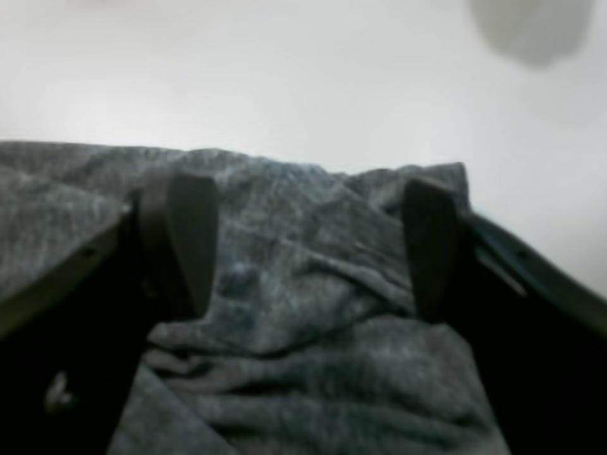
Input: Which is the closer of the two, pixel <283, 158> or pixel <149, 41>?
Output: Pixel <283, 158> is nearer.
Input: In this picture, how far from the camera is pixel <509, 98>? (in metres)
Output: It's 0.201 meters away.
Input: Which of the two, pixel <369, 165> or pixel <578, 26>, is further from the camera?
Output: Pixel <578, 26> is more distant.
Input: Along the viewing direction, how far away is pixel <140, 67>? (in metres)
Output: Depth: 0.204 meters.
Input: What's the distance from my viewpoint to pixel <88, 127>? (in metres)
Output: Around 0.187 meters.
